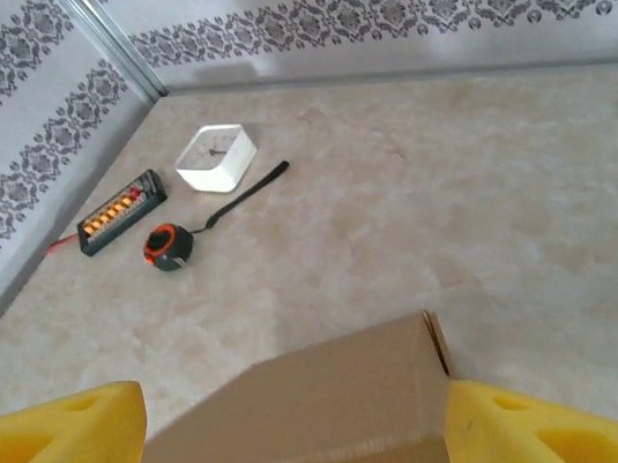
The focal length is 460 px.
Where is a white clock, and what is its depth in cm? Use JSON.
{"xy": [214, 163], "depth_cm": 59.1}
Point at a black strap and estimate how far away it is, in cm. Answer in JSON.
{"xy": [283, 164], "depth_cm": 56.0}
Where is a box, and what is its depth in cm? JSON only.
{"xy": [334, 423], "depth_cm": 17.9}
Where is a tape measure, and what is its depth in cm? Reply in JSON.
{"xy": [168, 247], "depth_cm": 52.7}
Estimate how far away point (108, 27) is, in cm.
77.5
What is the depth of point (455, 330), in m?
0.36
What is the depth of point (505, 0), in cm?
46.0
